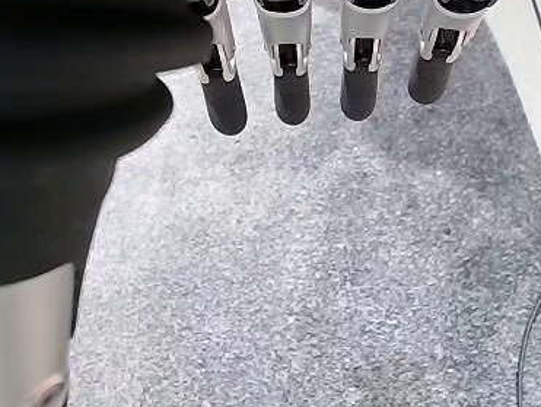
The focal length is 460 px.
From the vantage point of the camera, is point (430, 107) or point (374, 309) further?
point (430, 107)

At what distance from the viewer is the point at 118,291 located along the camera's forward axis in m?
0.64

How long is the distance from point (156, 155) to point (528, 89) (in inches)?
23.01

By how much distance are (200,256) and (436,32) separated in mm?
515

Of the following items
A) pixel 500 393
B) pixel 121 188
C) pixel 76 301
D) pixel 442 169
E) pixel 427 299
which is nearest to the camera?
pixel 76 301

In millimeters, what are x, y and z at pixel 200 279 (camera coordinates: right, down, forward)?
(-92, 103, 623)

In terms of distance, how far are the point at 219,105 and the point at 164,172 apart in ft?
1.78

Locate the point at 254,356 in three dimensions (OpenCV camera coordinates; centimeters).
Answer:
(-1.8, 18.8, 56.1)

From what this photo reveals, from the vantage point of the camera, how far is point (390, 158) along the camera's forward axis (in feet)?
2.14

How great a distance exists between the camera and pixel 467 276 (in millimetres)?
556

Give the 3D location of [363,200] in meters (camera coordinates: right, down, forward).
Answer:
(0.132, -0.004, 0.630)

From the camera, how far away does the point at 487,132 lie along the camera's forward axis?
0.64 meters

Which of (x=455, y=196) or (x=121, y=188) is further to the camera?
(x=121, y=188)

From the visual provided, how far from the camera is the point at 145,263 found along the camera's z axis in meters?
0.65

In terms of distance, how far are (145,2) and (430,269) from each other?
22.40 inches

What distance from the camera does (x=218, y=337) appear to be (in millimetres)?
580

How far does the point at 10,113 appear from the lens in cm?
4.7

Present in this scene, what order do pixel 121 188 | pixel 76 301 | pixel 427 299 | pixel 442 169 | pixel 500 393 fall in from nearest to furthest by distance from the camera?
pixel 76 301 → pixel 500 393 → pixel 427 299 → pixel 442 169 → pixel 121 188

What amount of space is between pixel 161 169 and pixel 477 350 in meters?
0.51

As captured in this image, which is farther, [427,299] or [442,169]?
[442,169]

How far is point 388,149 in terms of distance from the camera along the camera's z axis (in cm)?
66.1

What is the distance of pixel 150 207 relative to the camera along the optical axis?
0.69 meters

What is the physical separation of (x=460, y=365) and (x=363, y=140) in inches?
13.28
